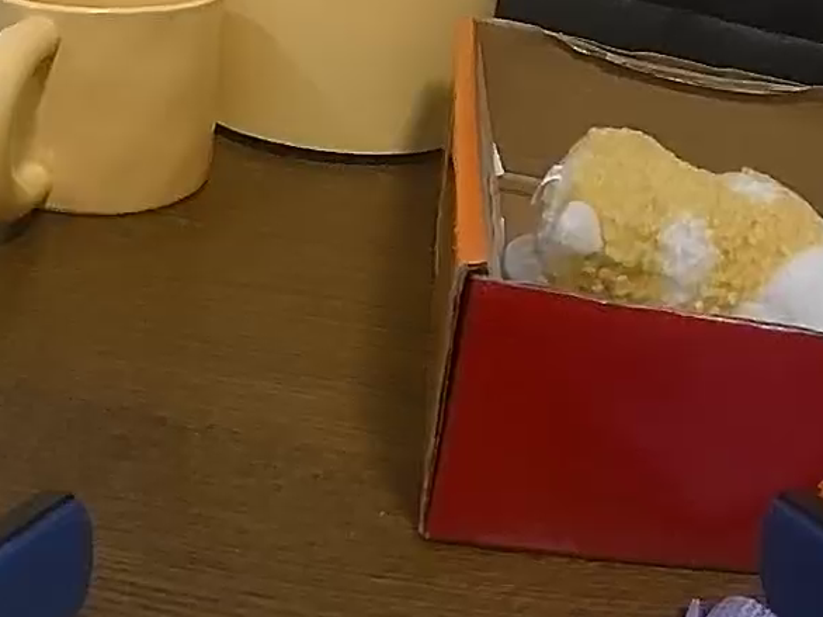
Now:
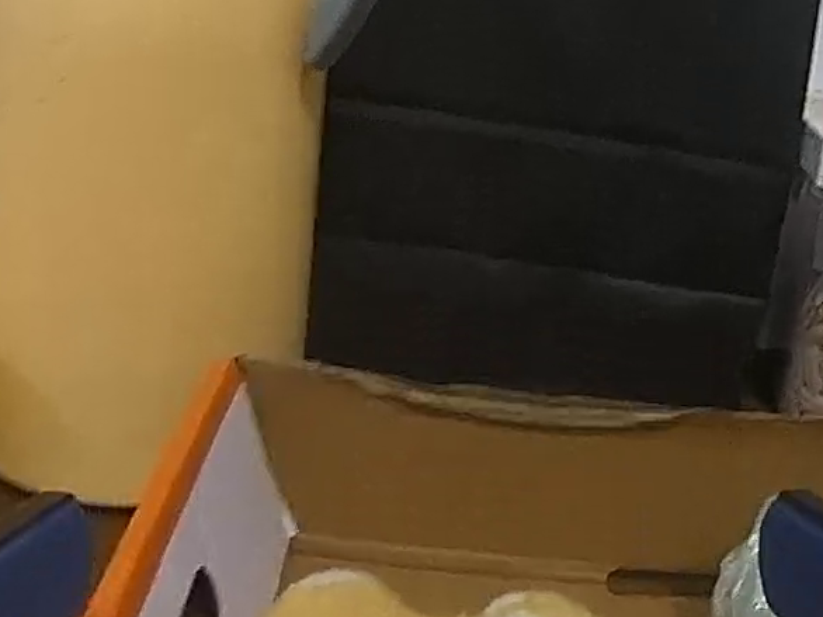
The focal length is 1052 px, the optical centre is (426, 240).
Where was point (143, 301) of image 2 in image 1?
out of view
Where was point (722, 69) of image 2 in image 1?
out of view
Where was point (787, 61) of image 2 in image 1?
out of view
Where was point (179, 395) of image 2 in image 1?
[409, 61]
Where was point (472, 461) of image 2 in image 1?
[651, 117]
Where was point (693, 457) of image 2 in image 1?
[816, 127]
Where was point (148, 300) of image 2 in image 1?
out of view
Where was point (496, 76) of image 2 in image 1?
out of view
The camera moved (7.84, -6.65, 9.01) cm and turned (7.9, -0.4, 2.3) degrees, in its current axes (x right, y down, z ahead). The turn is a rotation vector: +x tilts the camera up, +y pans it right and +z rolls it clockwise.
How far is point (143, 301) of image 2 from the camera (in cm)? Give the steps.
In image 1: out of view, so can't triangulate
Depth by eye ≈ 33.7 cm
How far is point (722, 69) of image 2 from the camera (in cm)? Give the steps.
In image 1: out of view, so can't triangulate
Depth by eye ≈ 44.5 cm
